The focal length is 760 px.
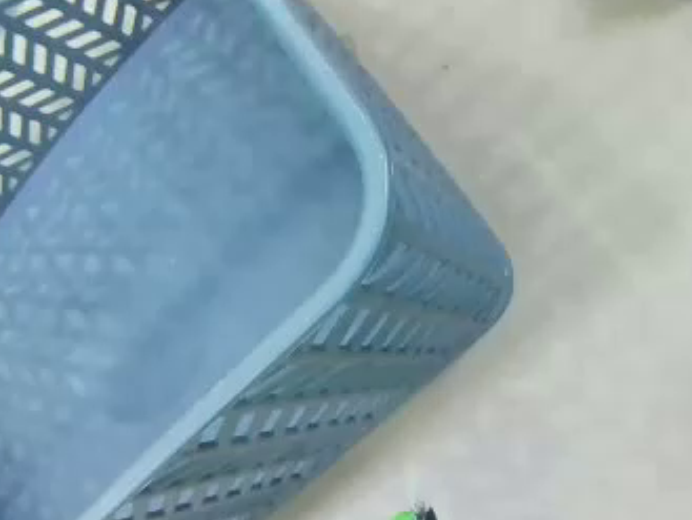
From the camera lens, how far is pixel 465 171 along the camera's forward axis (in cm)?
26.0

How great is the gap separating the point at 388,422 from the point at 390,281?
12.3cm

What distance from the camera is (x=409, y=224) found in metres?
0.147

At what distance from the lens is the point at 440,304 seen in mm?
189

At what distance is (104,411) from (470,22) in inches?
8.65

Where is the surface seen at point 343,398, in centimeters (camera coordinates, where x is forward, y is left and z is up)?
(19.8, 0.1, -3.6)

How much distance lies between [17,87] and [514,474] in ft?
0.861

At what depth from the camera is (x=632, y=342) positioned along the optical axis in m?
0.226

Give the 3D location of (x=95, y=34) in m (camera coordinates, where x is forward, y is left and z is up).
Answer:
(0.319, 0.113, 0.099)

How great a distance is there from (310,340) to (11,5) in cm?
22.5

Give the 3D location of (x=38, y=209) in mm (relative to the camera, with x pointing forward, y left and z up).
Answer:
(355, 151, 25)

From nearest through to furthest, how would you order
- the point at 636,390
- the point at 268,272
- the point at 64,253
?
the point at 636,390 → the point at 268,272 → the point at 64,253

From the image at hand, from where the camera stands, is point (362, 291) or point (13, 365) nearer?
point (362, 291)

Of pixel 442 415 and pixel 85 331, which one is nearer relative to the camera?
pixel 442 415

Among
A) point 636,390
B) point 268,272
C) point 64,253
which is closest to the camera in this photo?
point 636,390

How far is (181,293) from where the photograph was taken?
1.004ft

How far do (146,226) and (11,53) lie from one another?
9.7 centimetres

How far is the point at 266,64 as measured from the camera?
301 millimetres

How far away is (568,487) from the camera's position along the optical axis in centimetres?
22.8

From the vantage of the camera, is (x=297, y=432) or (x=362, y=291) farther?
(x=297, y=432)

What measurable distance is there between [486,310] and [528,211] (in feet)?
0.130

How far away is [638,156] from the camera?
232 millimetres

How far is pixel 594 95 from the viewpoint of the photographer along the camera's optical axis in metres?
0.242
